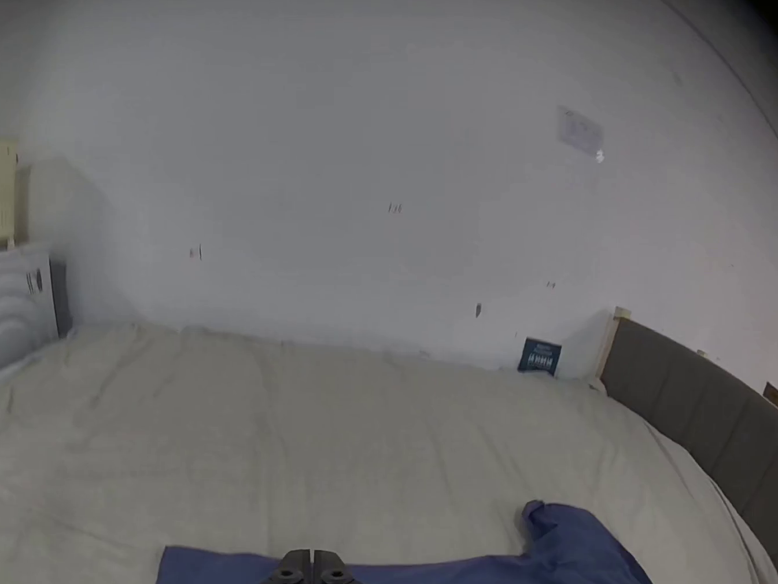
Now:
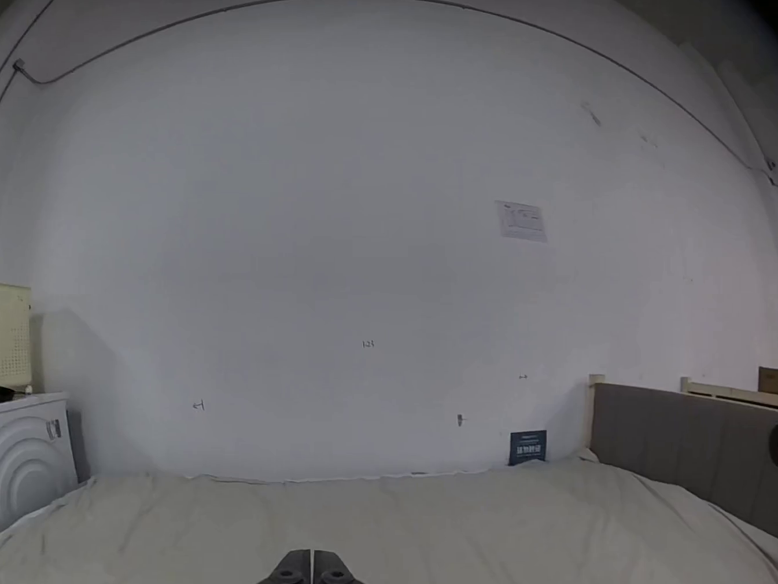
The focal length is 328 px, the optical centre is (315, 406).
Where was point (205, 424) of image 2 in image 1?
[201, 271]
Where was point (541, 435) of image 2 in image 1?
[555, 350]
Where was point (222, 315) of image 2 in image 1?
[236, 153]
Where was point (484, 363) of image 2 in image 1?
[515, 258]
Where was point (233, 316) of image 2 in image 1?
[248, 156]
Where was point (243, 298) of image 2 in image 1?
[263, 138]
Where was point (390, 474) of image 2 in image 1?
[395, 351]
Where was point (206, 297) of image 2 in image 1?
[220, 134]
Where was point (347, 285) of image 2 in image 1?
[385, 141]
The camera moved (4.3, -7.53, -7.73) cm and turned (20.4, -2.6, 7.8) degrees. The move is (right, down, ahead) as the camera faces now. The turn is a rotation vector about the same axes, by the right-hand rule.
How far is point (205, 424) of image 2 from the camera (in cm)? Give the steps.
Same point in image 1: (201, 271)
Lens distortion: too large to triangulate
Depth by eye ≈ 102.7 cm
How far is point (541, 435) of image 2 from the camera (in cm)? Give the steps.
Same point in image 1: (555, 350)
Lens distortion: too large to triangulate
Depth by eye ≈ 97.6 cm
